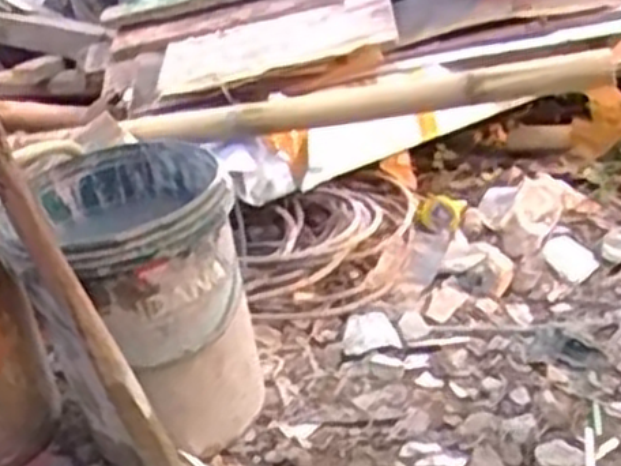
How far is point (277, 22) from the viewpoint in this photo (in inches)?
82.10

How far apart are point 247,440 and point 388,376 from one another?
238 millimetres

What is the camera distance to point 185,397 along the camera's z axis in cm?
130.5

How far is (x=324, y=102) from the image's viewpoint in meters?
1.846

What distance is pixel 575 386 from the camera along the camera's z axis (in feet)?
4.578

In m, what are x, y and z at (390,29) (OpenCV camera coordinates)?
(0.151, -0.383, 1.922)

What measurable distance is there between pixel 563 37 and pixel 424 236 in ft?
1.486

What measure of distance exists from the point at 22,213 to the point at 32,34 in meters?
1.493

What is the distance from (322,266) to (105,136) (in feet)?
1.514

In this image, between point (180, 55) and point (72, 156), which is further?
point (180, 55)

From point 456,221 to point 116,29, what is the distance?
90.6 centimetres

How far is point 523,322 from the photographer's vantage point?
5.101 feet

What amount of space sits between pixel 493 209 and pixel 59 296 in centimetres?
85.9

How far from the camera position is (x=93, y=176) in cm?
147.0

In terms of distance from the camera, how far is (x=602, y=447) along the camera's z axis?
4.288 ft

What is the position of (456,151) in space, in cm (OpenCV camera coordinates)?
(28.7, -15.8, 197.7)

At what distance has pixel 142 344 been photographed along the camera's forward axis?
4.102 feet

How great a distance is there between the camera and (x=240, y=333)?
1391 mm

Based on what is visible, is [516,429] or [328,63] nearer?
[516,429]

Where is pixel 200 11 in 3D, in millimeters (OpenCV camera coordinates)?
(-239, -482, 2241)

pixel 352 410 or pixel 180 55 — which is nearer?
pixel 352 410
